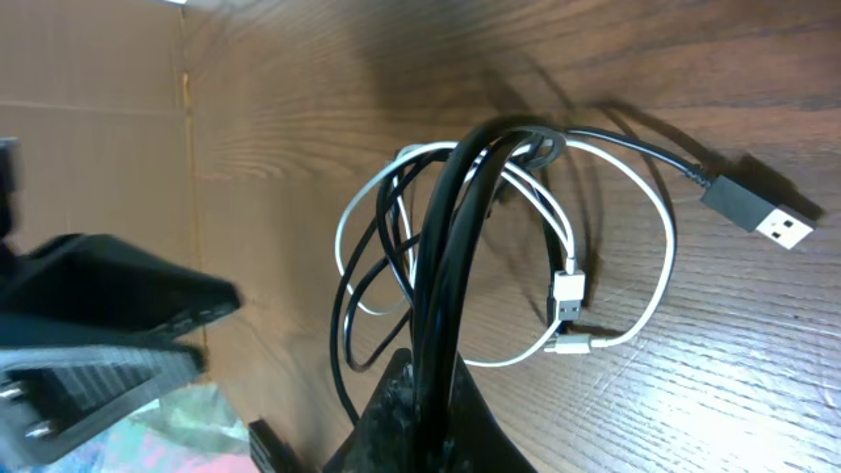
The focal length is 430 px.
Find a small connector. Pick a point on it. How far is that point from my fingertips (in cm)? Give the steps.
Where the fingertips would meet: pixel (415, 391), depth: about 9.5 cm
Small connector: pixel (749, 210), depth: about 15.5 cm
Ahead = object depth - fingertip depth = 15.5 - 9.5 = 6.0 cm
Right of the fingertips: about 12.2 cm
Down from the fingertips: about -4.3 cm
Total distance = sqrt(ahead^2 + right^2 + down^2) = sqrt(6.0^2 + 12.2^2 + (-4.3)^2) = 14.3 cm
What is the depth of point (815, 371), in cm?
15.1
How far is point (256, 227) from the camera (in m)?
0.612
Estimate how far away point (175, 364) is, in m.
0.170
